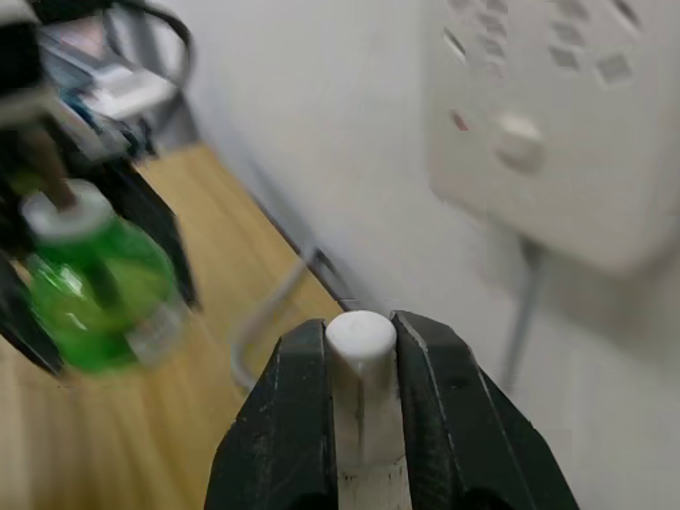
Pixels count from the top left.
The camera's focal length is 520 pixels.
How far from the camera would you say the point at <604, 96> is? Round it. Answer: ~5 inches
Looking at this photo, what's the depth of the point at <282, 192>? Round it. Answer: ~21 inches
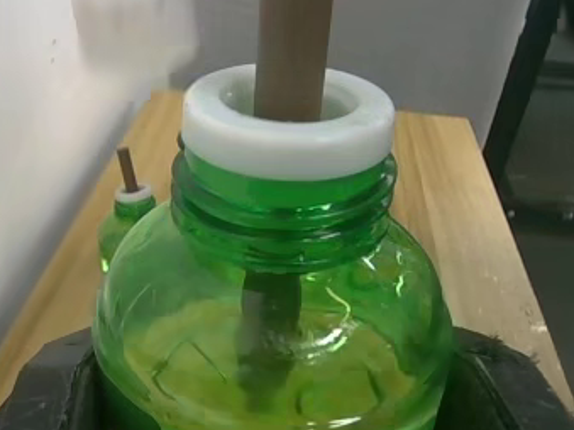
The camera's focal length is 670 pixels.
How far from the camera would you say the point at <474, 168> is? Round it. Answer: ~21 inches
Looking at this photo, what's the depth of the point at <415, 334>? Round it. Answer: ~3 inches
